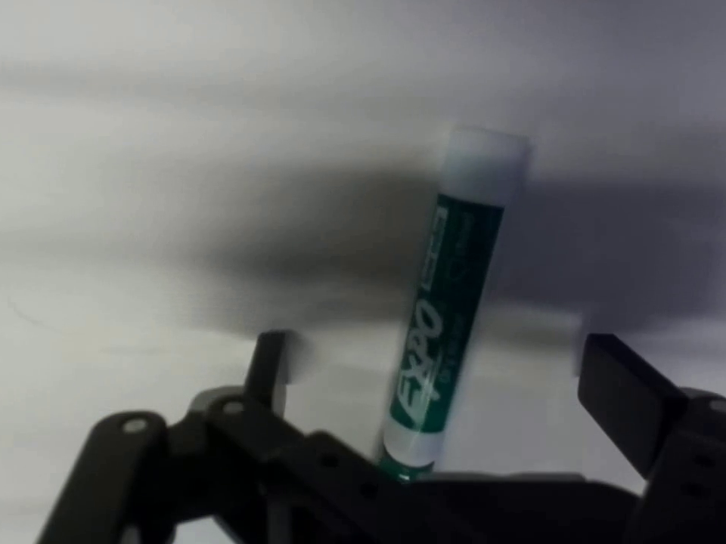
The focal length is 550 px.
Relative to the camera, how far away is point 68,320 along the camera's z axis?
155 millimetres

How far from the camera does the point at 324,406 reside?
0.17 metres

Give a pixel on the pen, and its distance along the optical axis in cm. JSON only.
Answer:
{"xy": [442, 324], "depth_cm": 15.2}

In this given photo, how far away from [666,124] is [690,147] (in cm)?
1.0

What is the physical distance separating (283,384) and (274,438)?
0.05m

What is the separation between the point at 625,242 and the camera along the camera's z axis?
0.16 metres

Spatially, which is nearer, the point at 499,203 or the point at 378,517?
the point at 378,517

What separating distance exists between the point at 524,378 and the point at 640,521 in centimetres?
9.8

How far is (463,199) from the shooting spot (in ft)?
0.48

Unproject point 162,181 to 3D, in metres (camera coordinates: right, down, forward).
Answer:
(-0.054, -0.024, 0.145)

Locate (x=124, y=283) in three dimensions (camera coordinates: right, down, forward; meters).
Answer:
(-0.068, 0.003, 0.153)

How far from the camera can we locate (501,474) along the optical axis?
187 mm

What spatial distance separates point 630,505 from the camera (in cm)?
9.2

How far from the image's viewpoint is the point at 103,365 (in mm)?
161

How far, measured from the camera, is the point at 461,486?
9.6 cm

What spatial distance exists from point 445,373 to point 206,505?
0.241ft

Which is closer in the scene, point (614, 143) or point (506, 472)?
point (614, 143)

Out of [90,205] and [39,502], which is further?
[39,502]
